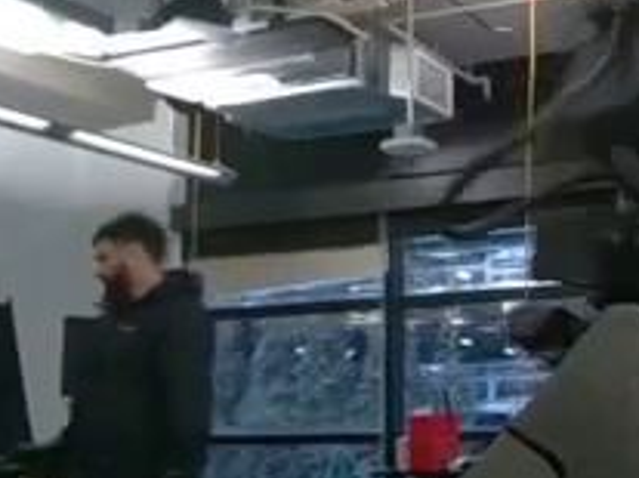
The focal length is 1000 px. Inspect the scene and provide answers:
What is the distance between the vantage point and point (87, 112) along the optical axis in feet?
17.618

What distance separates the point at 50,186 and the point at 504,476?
5.559 metres

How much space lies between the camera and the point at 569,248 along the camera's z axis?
42.7cm

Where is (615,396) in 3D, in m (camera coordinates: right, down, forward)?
(0.024, 0.013, 0.078)

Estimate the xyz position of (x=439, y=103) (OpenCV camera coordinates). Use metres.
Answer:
(0.649, -0.725, 5.328)

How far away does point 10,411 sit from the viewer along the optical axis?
4.348m

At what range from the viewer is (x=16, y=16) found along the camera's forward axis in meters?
3.967

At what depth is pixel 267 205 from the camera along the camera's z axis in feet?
19.282

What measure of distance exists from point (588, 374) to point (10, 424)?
4457 mm

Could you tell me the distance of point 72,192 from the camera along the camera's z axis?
5.541 meters

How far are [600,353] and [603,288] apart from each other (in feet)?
1.146

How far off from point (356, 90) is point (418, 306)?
117.8 centimetres

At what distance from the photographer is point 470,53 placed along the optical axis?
208.53 inches

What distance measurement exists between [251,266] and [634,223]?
547.8 cm

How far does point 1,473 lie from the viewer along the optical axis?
166.46 inches

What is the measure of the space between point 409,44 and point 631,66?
15.742 ft

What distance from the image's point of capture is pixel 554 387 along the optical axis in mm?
83

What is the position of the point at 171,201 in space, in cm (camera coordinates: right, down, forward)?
(-77.9, -21.8, 596.0)
